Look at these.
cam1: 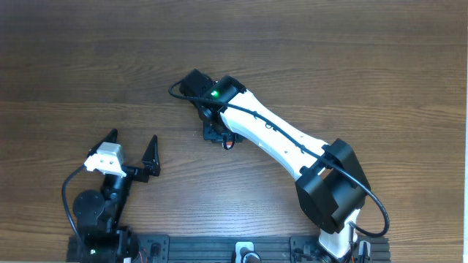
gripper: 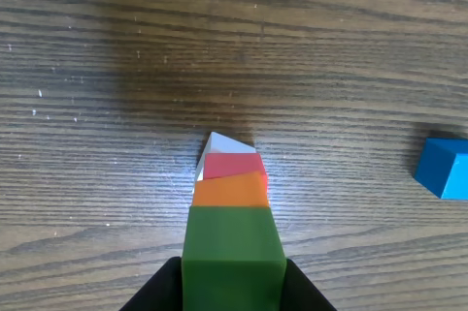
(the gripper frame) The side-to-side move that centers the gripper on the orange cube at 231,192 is 1 millimetre to the left.
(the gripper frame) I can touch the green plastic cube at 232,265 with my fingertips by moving 0 millimetres to the left, 17 millimetres up and 14 millimetres back.
